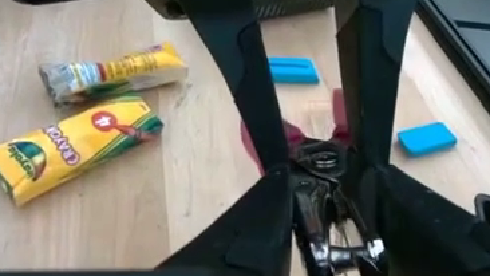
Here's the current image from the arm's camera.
If the gripper fingers can only open to 0.7 in, is the yellow-and-green crayon box near <44, 157> too wide to fit between them? (yes/no)
Answer: Yes
Imagine sliding the blue eraser near <429, 138> to where the yellow-and-green crayon box near <44, 157> is: how far left/right, up/down and forward/back does it go, by the camera's axes? (Unit: inches)
Answer: Left 9.8 in, then down 0.1 in, then back 4.4 in
